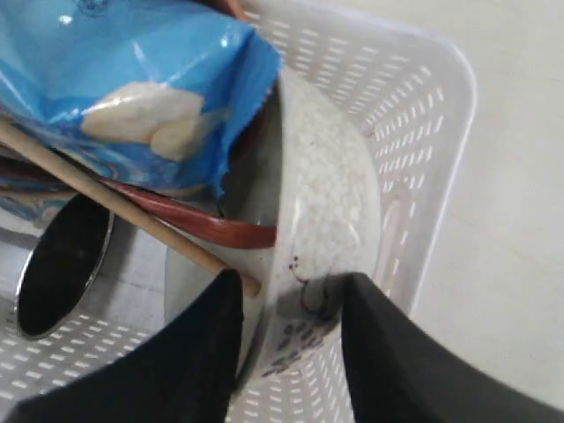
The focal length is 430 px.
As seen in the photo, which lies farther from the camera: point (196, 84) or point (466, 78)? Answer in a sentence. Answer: I think point (466, 78).
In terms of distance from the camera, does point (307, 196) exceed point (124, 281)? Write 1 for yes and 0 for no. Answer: 0
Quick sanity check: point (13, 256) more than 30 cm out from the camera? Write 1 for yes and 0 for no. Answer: 0
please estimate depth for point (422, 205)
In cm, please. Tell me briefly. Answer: Roughly 21.6 cm from the viewpoint.
